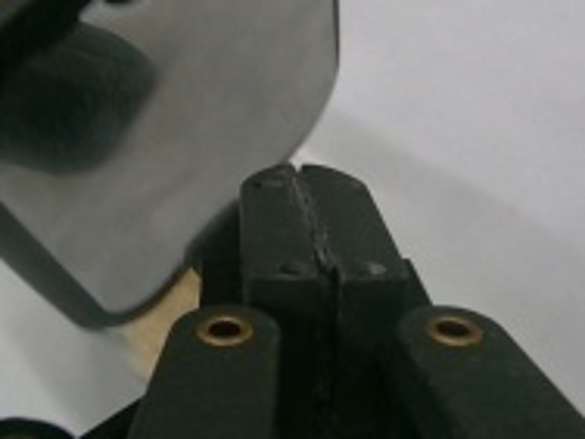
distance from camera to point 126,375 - 22.7 centimeters
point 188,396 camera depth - 6.3 centimeters
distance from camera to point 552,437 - 6.0 centimeters
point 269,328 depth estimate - 7.4 centimeters
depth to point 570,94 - 24.3 centimeters
